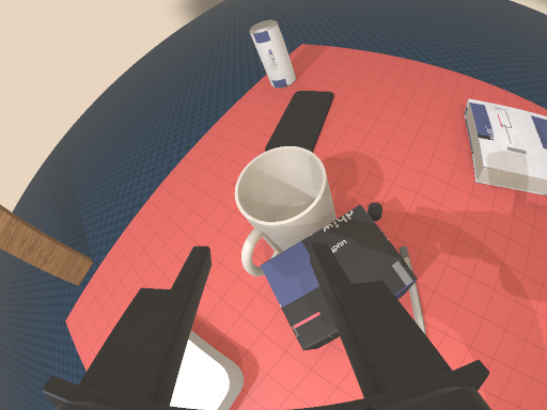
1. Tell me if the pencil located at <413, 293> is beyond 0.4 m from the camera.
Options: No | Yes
No
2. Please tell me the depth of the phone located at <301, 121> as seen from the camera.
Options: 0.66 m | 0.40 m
0.40 m
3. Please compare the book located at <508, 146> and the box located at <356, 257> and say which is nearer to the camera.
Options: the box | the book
the box
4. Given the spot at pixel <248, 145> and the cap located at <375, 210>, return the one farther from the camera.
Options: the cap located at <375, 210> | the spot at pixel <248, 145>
the spot at pixel <248, 145>
